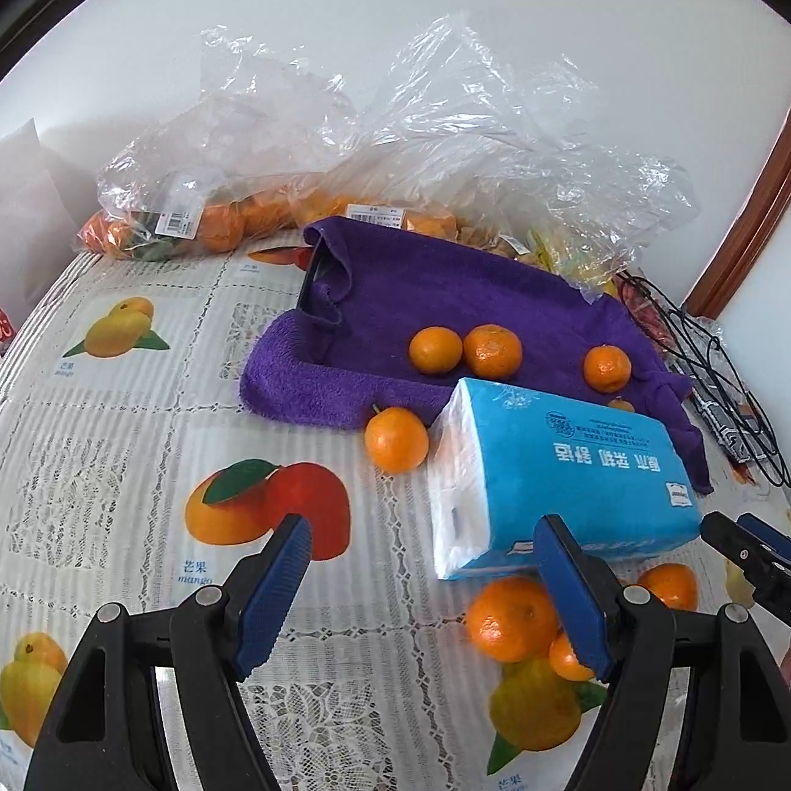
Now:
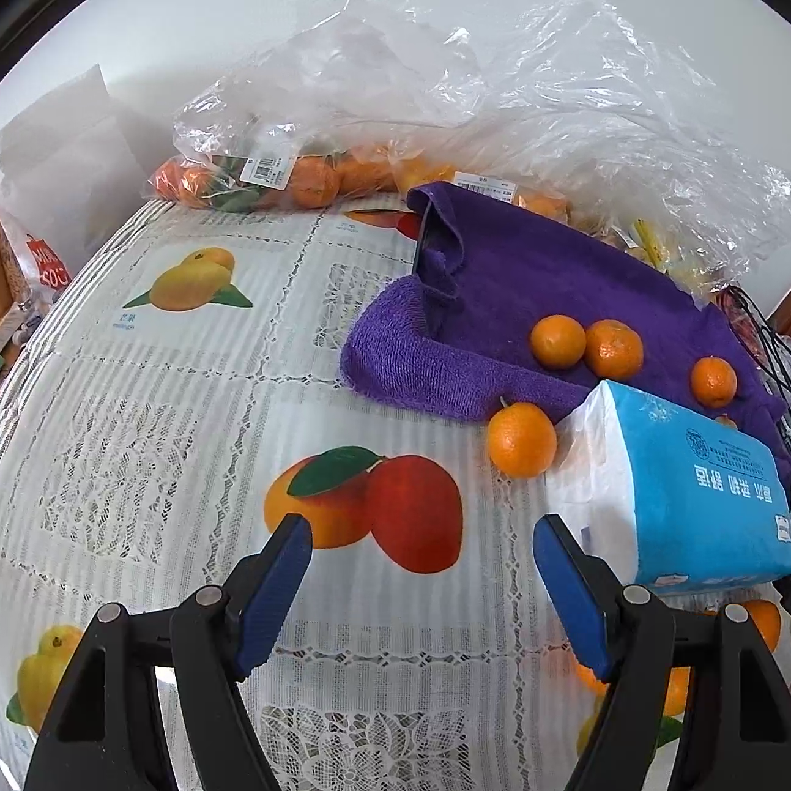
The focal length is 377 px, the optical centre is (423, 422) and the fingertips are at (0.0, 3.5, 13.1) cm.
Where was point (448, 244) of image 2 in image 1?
[338, 275]
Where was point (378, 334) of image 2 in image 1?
[266, 363]
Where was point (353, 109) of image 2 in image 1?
[248, 162]
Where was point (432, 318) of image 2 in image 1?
[319, 343]
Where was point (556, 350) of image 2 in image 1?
[430, 359]
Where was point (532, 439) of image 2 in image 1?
[403, 438]
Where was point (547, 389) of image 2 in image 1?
[413, 393]
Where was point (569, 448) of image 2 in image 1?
[439, 442]
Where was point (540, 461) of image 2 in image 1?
[412, 456]
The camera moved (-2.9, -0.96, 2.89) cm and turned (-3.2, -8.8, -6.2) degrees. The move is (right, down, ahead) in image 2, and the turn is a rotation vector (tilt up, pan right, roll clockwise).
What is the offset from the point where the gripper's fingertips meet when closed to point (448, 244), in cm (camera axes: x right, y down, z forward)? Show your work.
Match in image 1: (338, 275)
Lens distortion: too large to triangulate
Depth ≈ 24.8 cm
Right of the camera ≈ 1.8 cm
Down from the camera ≈ -12.7 cm
From the fingertips = (right, down, depth) - fingertips = (1.8, -12.7, 24.8) - (0.0, 3.5, 13.1) = (1.8, -16.2, 11.7) cm
Would closing now pinch that exact spot? no
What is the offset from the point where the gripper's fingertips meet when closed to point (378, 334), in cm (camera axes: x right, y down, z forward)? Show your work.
Match in image 1: (266, 363)
Lens distortion: too large to triangulate
Depth ≈ 16.3 cm
Right of the camera = (x - centre x) × depth / focal length = (378 - 423) × 16.3 / 377 = -1.9 cm
Down from the camera = (y - centre y) × depth / focal length = (334 - 422) × 16.3 / 377 = -3.8 cm
From the fingertips = (right, down, depth) - fingertips = (-1.9, -3.8, 16.3) - (0.0, 3.5, 13.1) = (-1.9, -7.3, 3.2) cm
Would closing now pinch that exact spot? no
